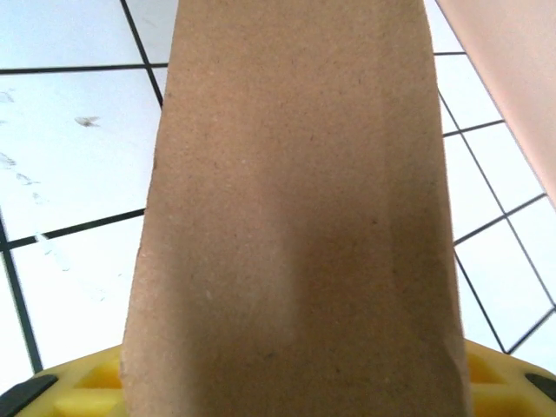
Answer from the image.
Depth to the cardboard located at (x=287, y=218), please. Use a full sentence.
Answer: From where the picture was taken, the cardboard located at (x=287, y=218) is about 0.058 metres away.
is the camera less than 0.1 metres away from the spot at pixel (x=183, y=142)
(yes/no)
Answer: yes
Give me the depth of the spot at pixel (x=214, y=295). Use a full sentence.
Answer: The distance between the lens and the spot at pixel (x=214, y=295) is 0.057 metres.
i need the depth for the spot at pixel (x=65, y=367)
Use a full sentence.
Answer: The distance from the camera to the spot at pixel (x=65, y=367) is 0.065 metres.
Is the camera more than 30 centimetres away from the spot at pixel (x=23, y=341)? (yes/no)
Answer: no
